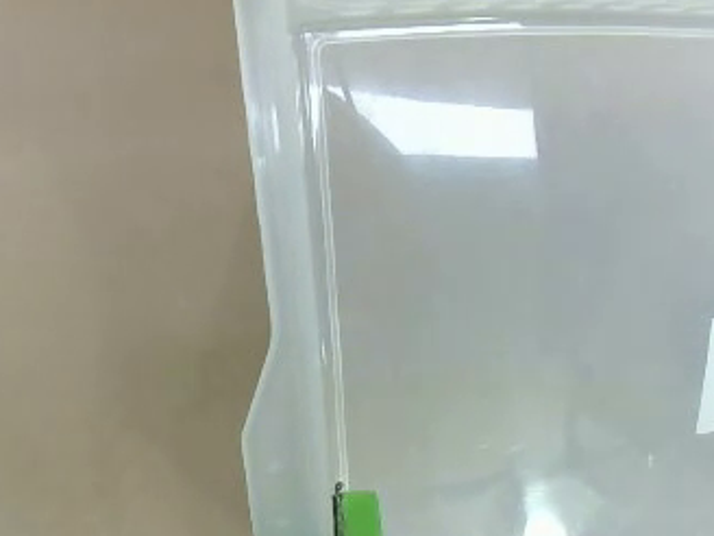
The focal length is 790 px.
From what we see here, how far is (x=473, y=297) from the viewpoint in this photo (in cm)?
20.0

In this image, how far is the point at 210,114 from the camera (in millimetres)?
199

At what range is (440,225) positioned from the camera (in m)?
0.194

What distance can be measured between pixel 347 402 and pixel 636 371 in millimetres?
81

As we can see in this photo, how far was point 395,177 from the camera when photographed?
0.189m

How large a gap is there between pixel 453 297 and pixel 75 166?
4.18 inches

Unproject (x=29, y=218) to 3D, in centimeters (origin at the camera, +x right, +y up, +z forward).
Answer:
(-9.1, 1.4, 20.6)

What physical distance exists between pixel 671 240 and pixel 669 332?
0.085 feet

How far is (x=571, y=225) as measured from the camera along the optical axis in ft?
0.645

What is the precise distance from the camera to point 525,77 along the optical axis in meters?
0.186

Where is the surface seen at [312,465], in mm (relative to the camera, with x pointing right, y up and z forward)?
(-7, -31, 121)

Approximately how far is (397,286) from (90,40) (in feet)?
0.335

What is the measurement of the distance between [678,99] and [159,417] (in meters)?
0.169

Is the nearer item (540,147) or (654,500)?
(540,147)

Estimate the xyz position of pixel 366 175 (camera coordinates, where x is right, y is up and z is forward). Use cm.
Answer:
(0.2, 2.2, 18.8)

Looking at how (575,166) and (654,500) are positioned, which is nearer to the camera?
(575,166)

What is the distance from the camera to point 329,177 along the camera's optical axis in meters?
0.187

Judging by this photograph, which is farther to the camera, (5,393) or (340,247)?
(5,393)

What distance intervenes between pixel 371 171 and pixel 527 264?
0.047 meters

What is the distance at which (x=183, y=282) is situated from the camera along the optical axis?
213mm

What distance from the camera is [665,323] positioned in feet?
0.675
